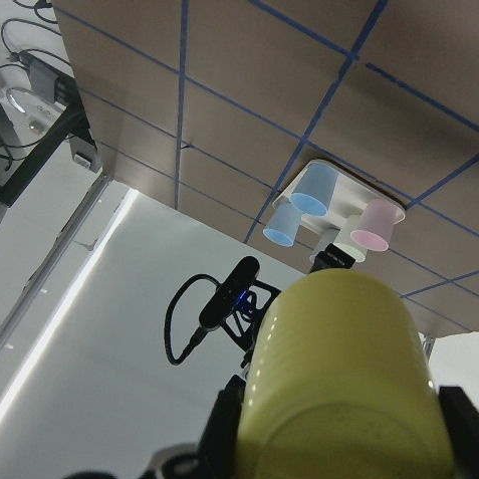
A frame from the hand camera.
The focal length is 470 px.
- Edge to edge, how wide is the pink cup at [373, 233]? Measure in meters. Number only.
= 0.063
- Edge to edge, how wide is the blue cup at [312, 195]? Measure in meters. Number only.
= 0.065
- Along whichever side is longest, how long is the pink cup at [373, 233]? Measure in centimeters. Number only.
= 9.9
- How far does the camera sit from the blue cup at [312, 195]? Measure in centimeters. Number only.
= 84.3
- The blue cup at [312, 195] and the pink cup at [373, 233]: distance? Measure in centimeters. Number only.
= 13.5
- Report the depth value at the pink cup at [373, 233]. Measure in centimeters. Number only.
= 87.2
